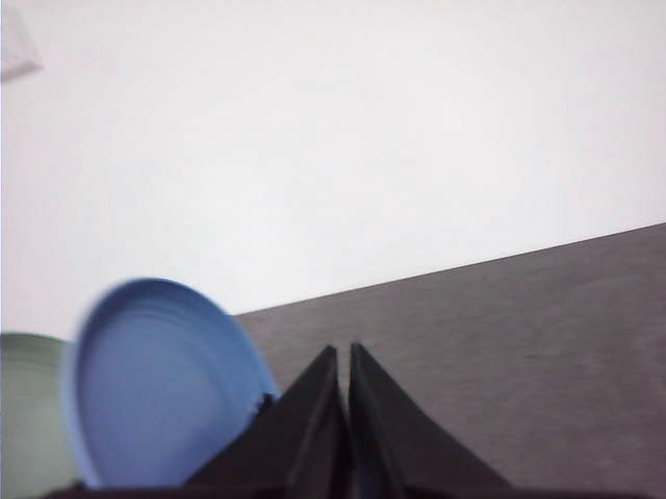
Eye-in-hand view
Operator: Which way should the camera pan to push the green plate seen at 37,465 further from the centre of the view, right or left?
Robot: right
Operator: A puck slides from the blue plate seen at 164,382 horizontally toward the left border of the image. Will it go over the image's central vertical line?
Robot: no
